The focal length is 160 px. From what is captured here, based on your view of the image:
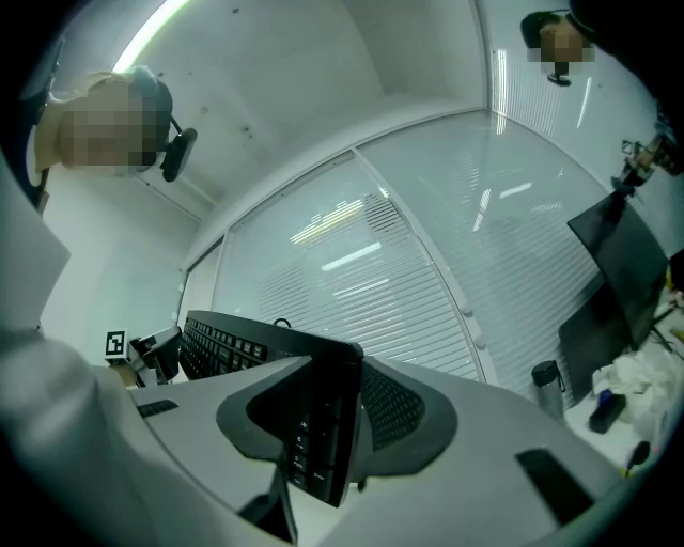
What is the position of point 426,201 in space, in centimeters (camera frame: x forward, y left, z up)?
(56.7, -34.3, 29.5)

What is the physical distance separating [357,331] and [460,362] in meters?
0.31

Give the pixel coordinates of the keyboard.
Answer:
[231,347]

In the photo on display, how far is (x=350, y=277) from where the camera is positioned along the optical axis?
1.927 ft

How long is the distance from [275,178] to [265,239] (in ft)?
2.21

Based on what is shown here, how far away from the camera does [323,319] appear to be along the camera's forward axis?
21.95 inches

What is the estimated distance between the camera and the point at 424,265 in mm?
487

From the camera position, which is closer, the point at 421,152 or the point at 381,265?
the point at 381,265

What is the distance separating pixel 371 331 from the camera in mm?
472

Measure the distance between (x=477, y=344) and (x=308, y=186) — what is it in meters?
1.22

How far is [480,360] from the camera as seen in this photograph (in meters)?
0.31

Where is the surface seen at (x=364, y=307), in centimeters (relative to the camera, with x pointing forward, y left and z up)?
(51.5, -7.8, -10.4)

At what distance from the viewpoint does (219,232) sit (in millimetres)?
1289

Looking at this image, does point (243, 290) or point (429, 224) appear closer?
point (429, 224)

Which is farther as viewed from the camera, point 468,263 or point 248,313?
point 248,313

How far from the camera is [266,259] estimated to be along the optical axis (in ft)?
2.83

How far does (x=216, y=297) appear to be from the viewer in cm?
93.0

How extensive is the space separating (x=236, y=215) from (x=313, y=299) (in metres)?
1.22
